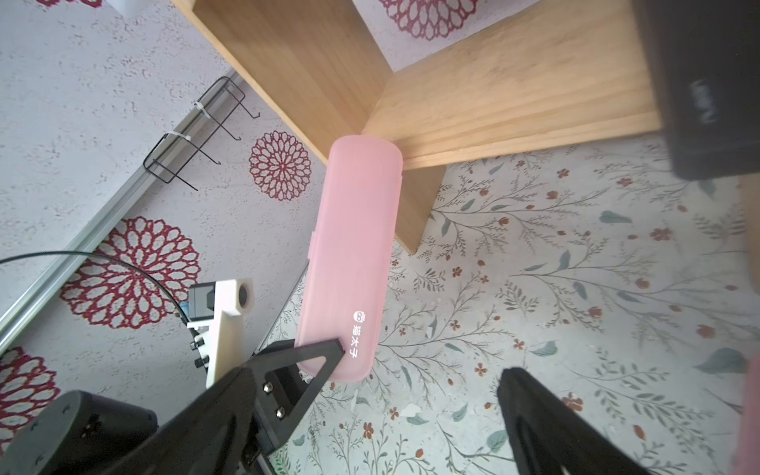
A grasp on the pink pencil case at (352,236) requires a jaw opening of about 82 mm.
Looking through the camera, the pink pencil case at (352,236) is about 262 mm away.
